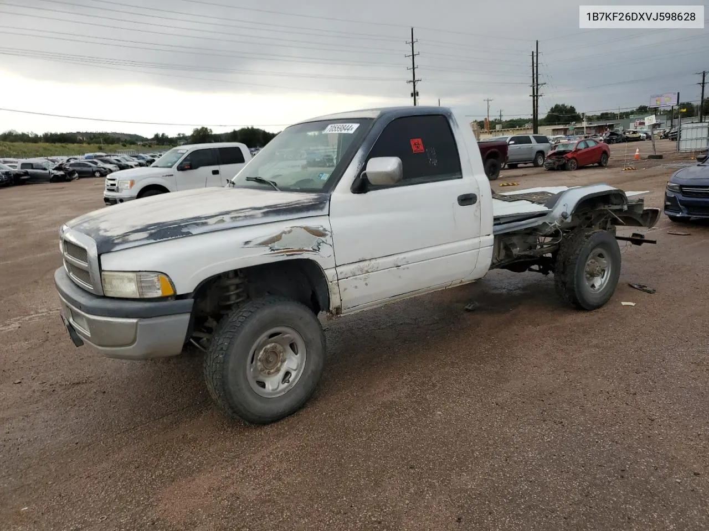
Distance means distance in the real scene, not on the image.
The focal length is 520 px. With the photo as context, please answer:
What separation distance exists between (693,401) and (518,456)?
1417mm

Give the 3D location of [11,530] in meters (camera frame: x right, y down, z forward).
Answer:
(-1.68, 1.30, 2.53)

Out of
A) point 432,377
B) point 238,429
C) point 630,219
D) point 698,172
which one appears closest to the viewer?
point 238,429

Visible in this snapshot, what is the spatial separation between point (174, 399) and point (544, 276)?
4.92 meters

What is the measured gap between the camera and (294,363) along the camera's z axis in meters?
3.50

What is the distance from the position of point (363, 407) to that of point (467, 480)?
3.27ft

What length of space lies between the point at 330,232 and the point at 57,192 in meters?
28.5

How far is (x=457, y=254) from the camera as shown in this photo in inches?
164

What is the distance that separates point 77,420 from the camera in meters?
3.59

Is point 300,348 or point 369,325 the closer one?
point 300,348

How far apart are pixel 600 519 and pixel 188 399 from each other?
276cm

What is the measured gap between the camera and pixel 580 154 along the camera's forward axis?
23.7 metres

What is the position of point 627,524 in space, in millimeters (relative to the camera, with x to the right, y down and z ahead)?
(1262, 1198, 2396)

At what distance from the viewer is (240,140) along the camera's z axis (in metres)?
56.6

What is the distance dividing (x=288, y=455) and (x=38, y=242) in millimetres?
10488

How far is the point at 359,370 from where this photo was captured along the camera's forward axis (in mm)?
4191

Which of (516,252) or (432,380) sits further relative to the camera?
(516,252)

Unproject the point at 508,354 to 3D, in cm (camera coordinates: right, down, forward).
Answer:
(129, 75, 434)

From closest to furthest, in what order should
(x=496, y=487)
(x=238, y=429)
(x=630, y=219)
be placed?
1. (x=496, y=487)
2. (x=238, y=429)
3. (x=630, y=219)

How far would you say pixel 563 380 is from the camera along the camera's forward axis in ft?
12.5

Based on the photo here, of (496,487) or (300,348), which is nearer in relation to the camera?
(496,487)

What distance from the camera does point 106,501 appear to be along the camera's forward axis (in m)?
2.72

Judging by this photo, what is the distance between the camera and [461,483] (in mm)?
2729
